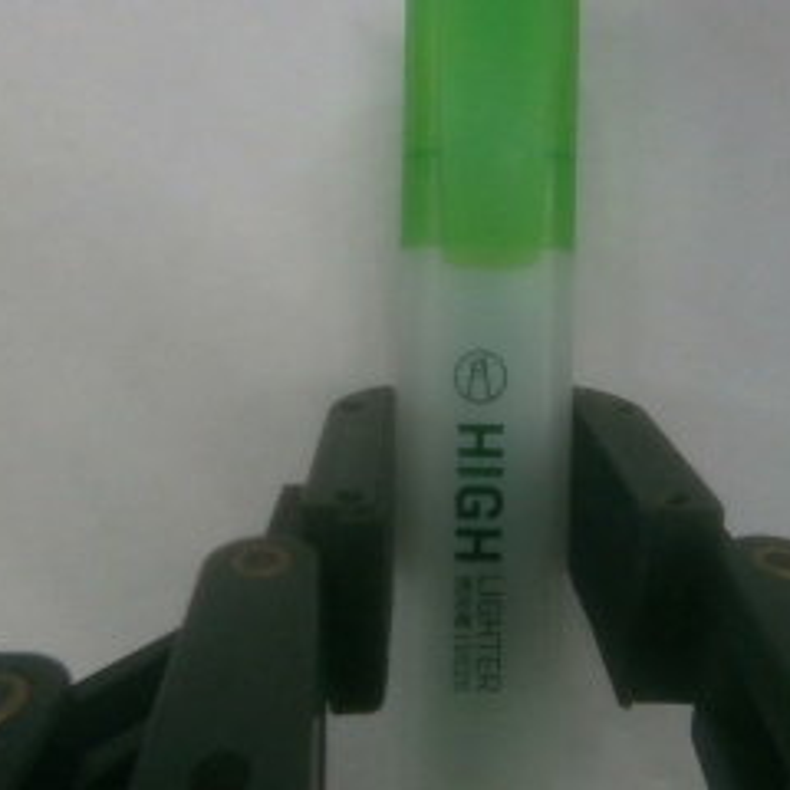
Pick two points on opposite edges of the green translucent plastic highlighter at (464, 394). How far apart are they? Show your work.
Physical size ≈ 2.0 cm
Edges: (404, 393), (568, 396)
Size in pixels = sqrt((568 - 404)^2 + (396 - 393)^2) = 164 px
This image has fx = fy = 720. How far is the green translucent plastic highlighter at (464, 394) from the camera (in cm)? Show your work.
Distance from the camera = focal length * physical size / size in pixels = 720 * 2.0 / 164 = 8.8 cm
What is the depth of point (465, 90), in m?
0.082
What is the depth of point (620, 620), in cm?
7.6
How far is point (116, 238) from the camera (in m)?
0.125
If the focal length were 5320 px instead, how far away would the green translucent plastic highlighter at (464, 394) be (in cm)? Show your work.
Distance from the camera = focal length * physical size / size in pixels = 5320 * 2.0 / 164 = 64.9 cm
